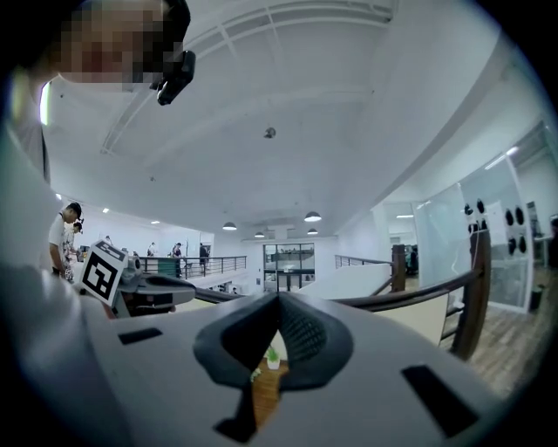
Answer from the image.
Guess how far the point at x=297, y=193 is from the lens. (Unit: m) Digits only.
Answer:
4.47
Please report the distance between the lens and the point at x=320, y=175. (Unit: m) Digits only.
Answer:
3.60
What depth does the camera see the point at x=381, y=159 at? (Unit: m) Digits only.
Answer:
1.70
Need depth of the point at x=220, y=200 from the camera. (Unit: m) Digits only.
Answer:
4.63
Find the depth of the point at x=329, y=158. (Unit: m) Digits only.
Answer:
3.02
Let me know the depth of the point at x=233, y=123. (Unit: m) Digits only.
Answer:
2.05
